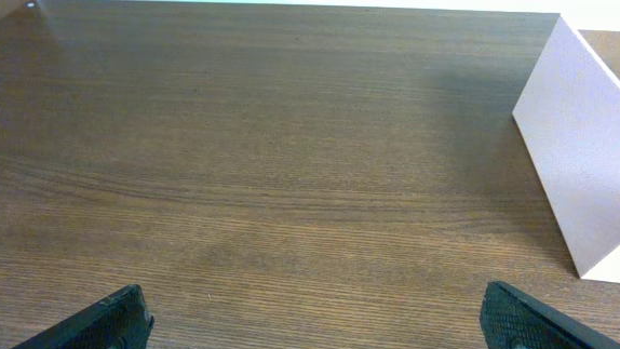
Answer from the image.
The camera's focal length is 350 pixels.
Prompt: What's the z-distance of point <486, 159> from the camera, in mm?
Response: 314 mm

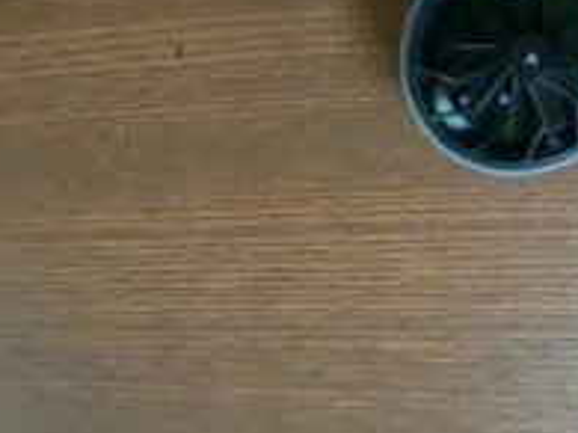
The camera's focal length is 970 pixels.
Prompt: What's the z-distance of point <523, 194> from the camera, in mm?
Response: 252 mm

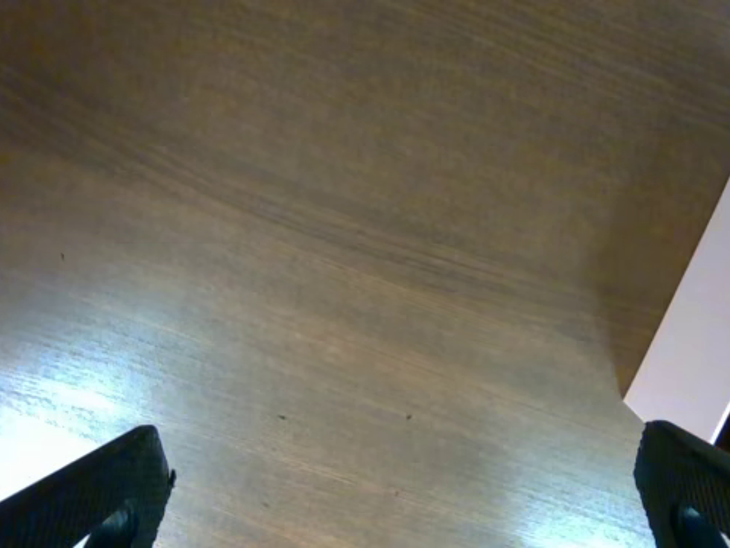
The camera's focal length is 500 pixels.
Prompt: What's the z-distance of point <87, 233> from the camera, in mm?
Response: 401 mm

